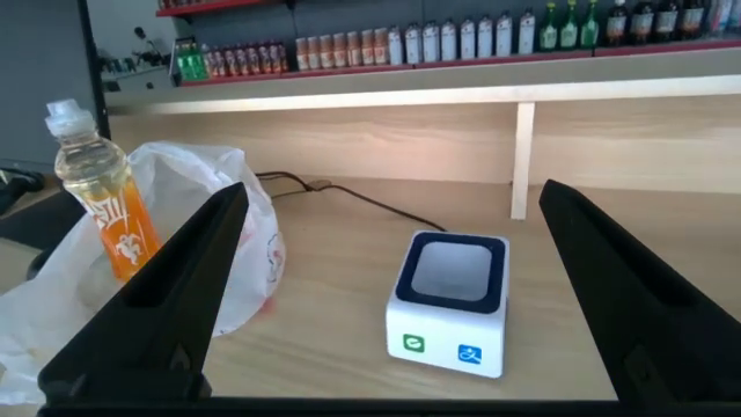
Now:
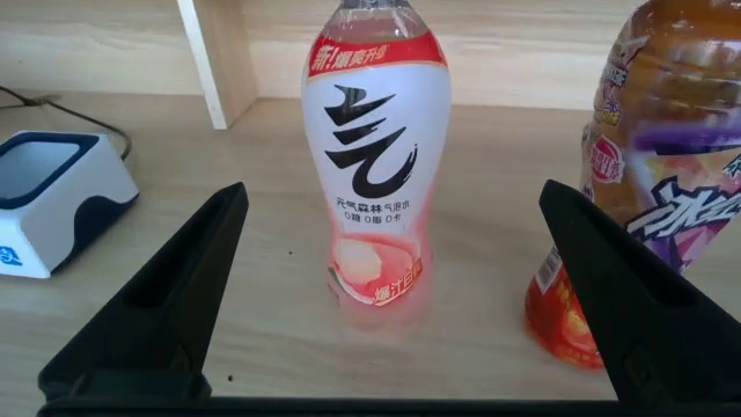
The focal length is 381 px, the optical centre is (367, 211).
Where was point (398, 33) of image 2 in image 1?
out of view
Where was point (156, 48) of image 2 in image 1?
[437, 141]
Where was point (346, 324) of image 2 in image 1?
out of view
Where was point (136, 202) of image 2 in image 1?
hidden
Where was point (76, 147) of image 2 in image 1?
[486, 250]
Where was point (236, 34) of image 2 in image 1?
[532, 130]
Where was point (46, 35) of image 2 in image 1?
[332, 132]
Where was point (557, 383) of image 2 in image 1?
out of view
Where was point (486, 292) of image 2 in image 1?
out of view
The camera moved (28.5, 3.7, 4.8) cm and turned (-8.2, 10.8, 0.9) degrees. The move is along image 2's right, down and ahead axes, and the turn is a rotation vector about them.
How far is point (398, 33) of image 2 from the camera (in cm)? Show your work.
Same point in image 1: out of view, so can't triangulate
Depth by eye ≈ 12.7 cm
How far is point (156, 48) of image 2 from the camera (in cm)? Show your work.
Same point in image 1: (437, 141)
Lens distortion: small
Without the rotation = (437, 141) rotated by (8.2, -10.8, -0.9) degrees = (364, 84)
Parallax in x = 364 - 156 = 208 px
Pixels from centre = 364 - 367 = -3 px
Depth = (focal length * move right - pixels from centre * move ahead) / parallax = (381 * 28.5 - (-3) * 4.8) / 208 = (10858.5 - (-14.4)) / 208 = 10872.9 / 208 = 52.3 cm
